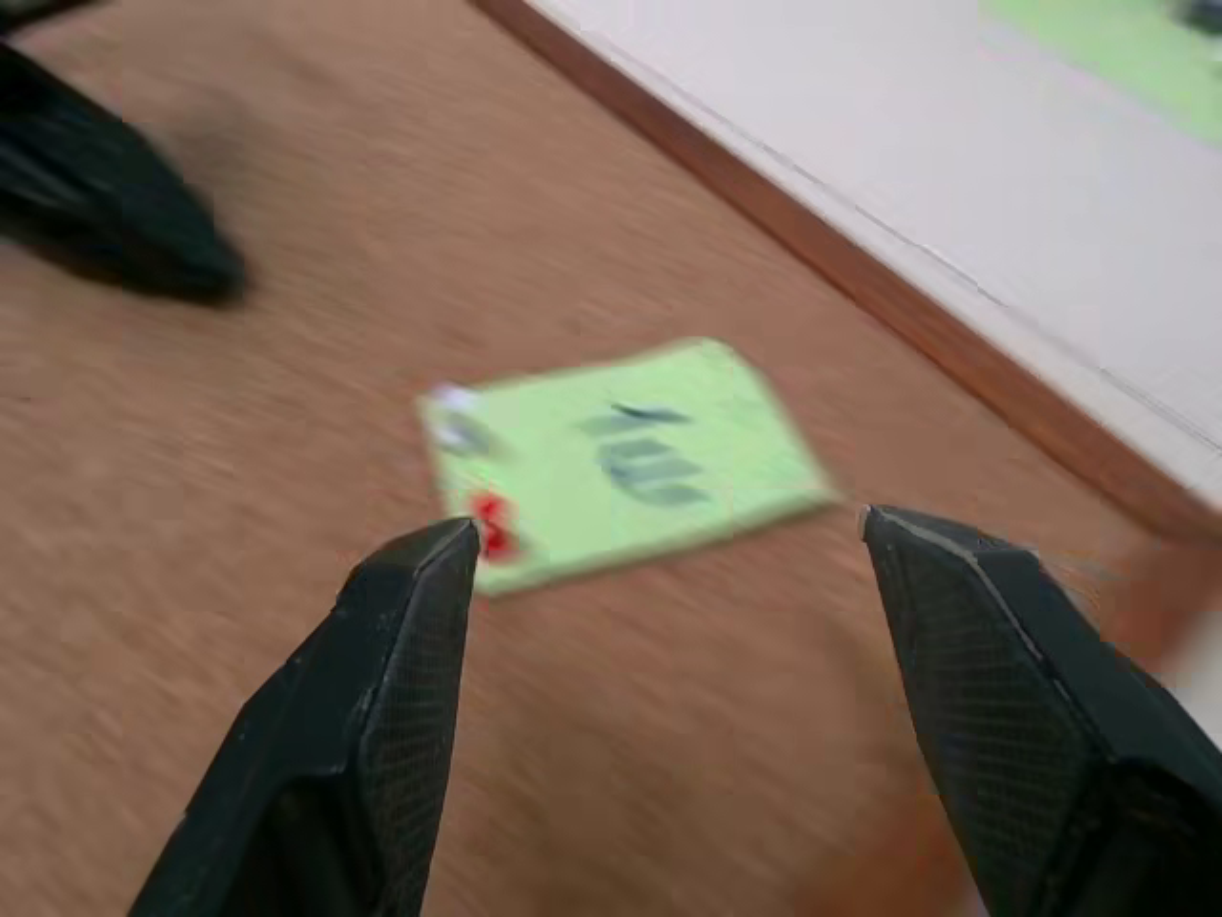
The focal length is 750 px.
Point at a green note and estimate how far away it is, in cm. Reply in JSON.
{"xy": [663, 449], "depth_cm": 16.9}
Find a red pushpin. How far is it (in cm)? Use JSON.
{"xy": [489, 507], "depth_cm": 15.6}
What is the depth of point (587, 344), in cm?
18.6
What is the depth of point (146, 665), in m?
0.130
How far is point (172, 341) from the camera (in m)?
0.174
